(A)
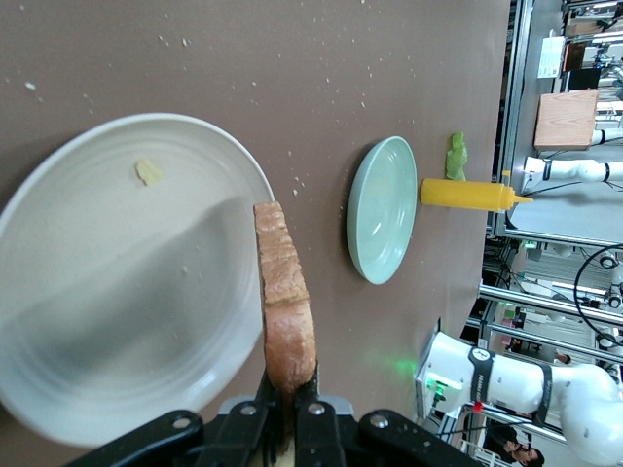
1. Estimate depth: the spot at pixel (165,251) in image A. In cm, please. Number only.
24.5
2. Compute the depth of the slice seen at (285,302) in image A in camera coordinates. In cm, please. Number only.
13.6
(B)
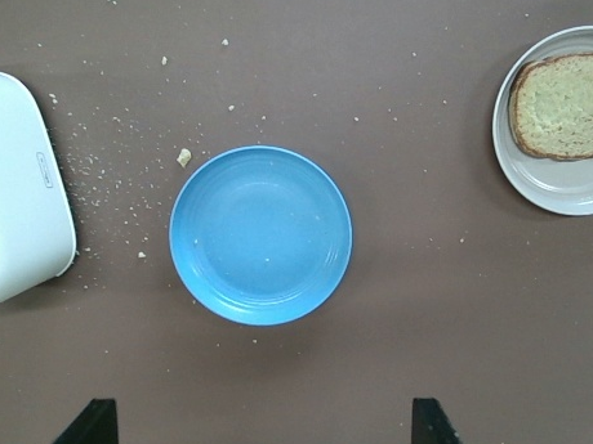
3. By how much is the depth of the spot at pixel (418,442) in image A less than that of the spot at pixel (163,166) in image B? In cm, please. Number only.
45.8
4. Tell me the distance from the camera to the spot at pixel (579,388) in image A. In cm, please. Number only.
78.4
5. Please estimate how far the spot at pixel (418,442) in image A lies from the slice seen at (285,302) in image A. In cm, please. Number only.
6.2
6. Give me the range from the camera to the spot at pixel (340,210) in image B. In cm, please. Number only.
54.2
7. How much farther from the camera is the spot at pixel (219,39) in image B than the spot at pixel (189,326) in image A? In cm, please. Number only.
26.4
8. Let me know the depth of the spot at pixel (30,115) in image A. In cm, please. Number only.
18.0
